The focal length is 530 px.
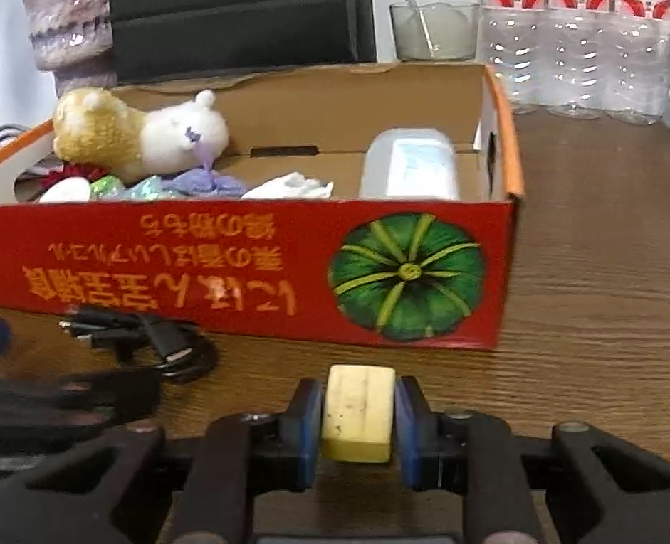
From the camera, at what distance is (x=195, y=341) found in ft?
0.74

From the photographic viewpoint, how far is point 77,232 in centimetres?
21.8

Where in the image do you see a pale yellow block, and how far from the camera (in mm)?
(359, 410), 121 mm

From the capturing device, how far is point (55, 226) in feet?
0.72

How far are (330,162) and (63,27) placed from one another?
1.158 ft

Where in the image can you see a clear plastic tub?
(413, 166)

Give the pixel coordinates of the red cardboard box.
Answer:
[212,266]

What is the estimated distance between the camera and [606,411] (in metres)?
0.18

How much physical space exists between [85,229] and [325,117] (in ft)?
0.76

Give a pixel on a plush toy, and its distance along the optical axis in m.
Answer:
[135, 137], 0.365 m

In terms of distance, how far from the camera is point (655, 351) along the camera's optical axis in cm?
19.6

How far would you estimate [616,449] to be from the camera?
0.248 ft

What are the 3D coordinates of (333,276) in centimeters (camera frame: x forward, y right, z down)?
(20.2, -0.1, 0.2)

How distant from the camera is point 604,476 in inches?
2.68

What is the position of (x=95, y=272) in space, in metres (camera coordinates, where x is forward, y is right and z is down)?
(0.231, -0.112, 0.000)

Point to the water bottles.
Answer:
[577, 2]

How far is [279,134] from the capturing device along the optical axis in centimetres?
41.3

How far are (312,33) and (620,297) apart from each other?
13.06 inches

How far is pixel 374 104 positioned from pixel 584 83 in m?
0.23

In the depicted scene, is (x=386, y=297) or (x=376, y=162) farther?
(x=376, y=162)

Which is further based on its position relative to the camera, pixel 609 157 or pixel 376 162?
pixel 609 157

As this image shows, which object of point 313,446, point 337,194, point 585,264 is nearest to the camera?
point 313,446
